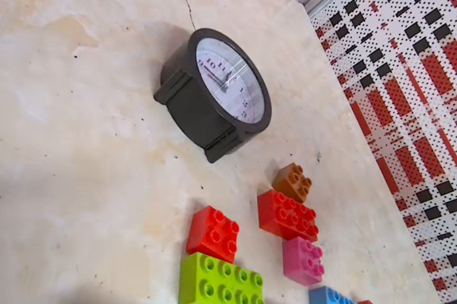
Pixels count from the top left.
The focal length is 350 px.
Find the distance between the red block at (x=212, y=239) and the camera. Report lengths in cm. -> Around 24.9 cm.
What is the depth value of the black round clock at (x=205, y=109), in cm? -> 28.9 cm or so.
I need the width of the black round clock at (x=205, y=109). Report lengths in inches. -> I'd say 3.7 in.
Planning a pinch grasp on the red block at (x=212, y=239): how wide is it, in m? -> Best guess: 0.036 m.
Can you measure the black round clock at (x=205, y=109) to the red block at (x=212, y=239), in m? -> 0.101 m or so.
